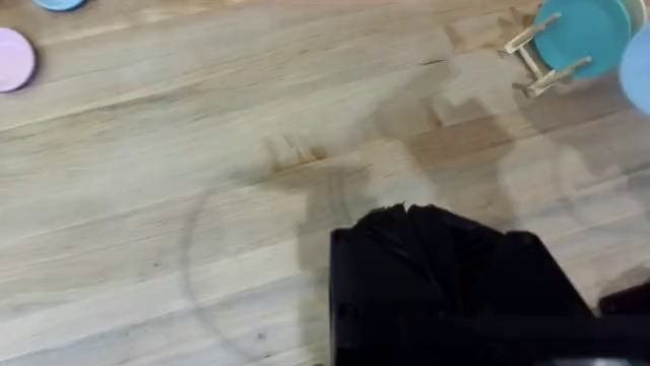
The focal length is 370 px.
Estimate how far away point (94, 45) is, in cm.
47.5
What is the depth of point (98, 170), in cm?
47.0
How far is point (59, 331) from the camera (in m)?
0.460
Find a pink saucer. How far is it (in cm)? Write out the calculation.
Location: (16, 51)
Edges: (17, 33), (17, 87)
Size in the image = 87 − 33 = 54 px
Real size ≈ 6.8 cm
Depth = focal length × real size / size in the image = 370 × 6.8 / 54 = 46.6 cm
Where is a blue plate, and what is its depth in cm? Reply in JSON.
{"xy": [590, 32], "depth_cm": 45.9}
